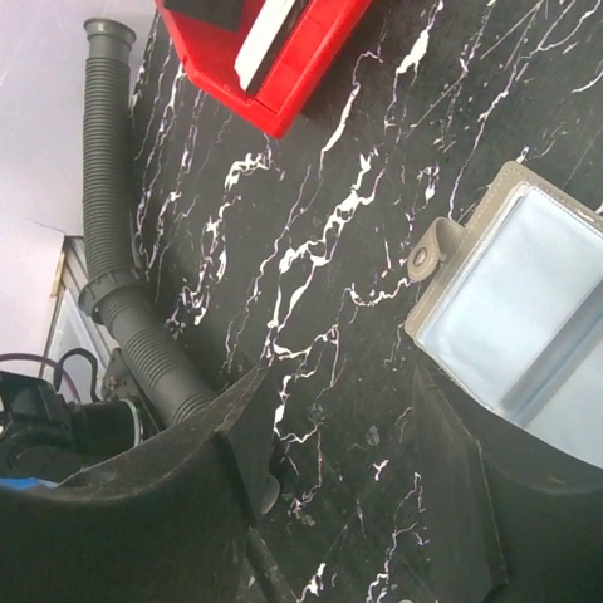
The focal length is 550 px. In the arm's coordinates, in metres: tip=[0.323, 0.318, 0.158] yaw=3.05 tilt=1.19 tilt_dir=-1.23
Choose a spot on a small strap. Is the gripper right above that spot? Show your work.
Small strap: at (114, 279)
Where the gripper would land: (549, 374)
Gap right in the picture ≈ -0.409 m
Gap up in the picture ≈ 0.094 m
Picture right, in the arm's axes = (cos(yaw), sin(yaw)) = (cos(3.05), sin(3.05)) = (-0.996, 0.091)
Picture up, in the arm's axes = (-sin(yaw), cos(yaw)) = (-0.091, -0.996)
Move = gap right × picture right + gap up × picture up = -0.409 × (-0.996, 0.091) + 0.094 × (-0.091, -0.996) = (0.399, -0.131) m
New position = tip + move = (0.323, 0.318) + (0.399, -0.131) = (0.722, 0.187) m
Length of the move = √(0.399² + (-0.131)²) = 0.420 m
Lined up (within 0.02 m)? 0.420 ≥ 0.02, so no
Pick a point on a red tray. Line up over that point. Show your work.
Red tray: at (206, 44)
Where the gripper would land: (549, 374)
Gap right in the picture ≈ -0.201 m
Gap up in the picture ≈ 0.225 m
Picture right, in the arm's axes = (cos(yaw), sin(yaw)) = (cos(3.05), sin(3.05)) = (-0.996, 0.091)
Picture up, in the arm's axes = (-sin(yaw), cos(yaw)) = (-0.091, -0.996)
Move = gap right × picture right + gap up × picture up = -0.201 × (-0.996, 0.091) + 0.225 × (-0.091, -0.996) = (0.180, -0.242) m
New position = tip + move = (0.323, 0.318) + (0.180, -0.242) = (0.503, 0.076) m
Length of the move = √(0.180² + (-0.242)²) = 0.302 m
Lined up to begin with (within 0.02 m)? 0.302 ≥ 0.02, so no
